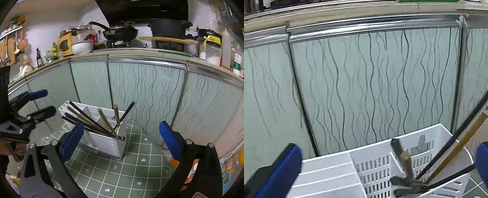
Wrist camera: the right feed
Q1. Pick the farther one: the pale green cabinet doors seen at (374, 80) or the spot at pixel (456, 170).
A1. the pale green cabinet doors seen at (374, 80)

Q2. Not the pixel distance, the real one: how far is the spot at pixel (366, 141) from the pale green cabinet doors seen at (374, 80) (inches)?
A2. approximately 8.1 inches

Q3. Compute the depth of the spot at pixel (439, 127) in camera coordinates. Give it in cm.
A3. approximately 28.7 centimeters

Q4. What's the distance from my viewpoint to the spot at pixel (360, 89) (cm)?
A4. approximately 56.7 centimeters

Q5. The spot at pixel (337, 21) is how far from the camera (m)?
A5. approximately 0.475 meters

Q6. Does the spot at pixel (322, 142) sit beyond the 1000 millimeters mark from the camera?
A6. no

